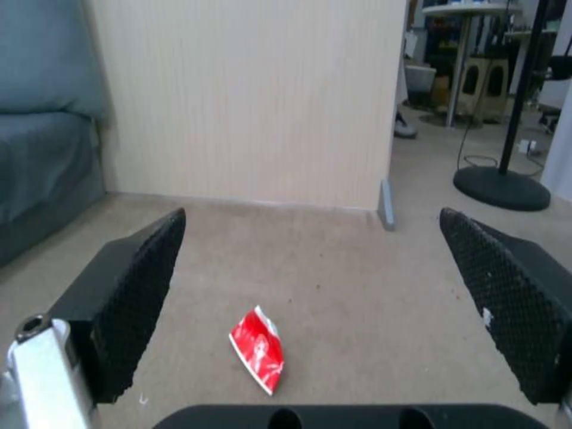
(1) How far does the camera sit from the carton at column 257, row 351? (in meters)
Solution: 0.604
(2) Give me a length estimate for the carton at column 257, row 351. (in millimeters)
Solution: 134
